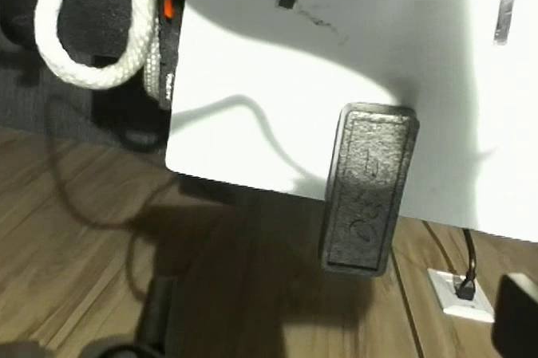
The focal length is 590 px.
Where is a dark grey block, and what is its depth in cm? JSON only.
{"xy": [369, 188], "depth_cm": 41.6}
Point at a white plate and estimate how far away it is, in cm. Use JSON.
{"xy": [252, 133], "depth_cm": 44.2}
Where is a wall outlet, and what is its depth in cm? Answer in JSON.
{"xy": [463, 297], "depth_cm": 93.3}
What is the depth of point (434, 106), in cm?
41.0
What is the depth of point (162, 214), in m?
1.074
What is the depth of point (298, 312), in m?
0.829
